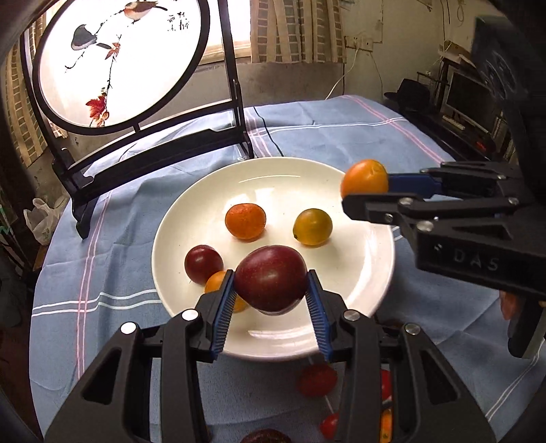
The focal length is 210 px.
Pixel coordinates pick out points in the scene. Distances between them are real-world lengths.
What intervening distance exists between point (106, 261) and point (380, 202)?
0.312 meters

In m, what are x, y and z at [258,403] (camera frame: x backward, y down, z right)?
(-0.129, 0.152, -0.010)

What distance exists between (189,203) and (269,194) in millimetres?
107

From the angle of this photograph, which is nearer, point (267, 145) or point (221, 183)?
point (221, 183)

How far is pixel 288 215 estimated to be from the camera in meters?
0.255

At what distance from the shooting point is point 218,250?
0.228 m

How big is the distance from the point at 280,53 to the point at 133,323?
0.925 m

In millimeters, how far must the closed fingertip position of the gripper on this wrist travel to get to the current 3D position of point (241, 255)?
97

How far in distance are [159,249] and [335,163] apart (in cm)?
29.5

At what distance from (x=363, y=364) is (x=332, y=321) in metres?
0.026

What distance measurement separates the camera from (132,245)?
24.9cm

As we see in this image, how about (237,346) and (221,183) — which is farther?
(221,183)

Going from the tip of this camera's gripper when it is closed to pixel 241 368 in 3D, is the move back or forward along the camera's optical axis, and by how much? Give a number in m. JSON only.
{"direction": "forward", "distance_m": 0.020}

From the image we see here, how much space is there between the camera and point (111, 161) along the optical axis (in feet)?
1.336

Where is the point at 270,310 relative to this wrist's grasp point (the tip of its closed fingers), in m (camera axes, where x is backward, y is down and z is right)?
(0.030, 0.009, 0.001)

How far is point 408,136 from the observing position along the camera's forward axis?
377mm

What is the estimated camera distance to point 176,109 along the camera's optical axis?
2.715ft

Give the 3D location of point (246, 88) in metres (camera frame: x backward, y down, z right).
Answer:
(-0.854, -0.656, -0.112)

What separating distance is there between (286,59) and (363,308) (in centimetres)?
87.0

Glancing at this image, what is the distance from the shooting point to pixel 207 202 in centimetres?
26.7

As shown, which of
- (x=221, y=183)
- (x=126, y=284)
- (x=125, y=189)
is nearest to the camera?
(x=126, y=284)

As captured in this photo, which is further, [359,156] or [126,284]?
[359,156]

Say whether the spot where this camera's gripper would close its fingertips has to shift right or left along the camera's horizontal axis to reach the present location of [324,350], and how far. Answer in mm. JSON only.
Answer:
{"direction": "right", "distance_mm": 21}

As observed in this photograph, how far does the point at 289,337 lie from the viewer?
159 mm

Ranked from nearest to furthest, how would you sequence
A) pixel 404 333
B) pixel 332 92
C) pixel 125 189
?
pixel 404 333
pixel 125 189
pixel 332 92

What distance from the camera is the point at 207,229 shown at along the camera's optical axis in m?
0.249

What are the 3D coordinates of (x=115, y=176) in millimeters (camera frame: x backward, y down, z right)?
(-297, -86, -279)
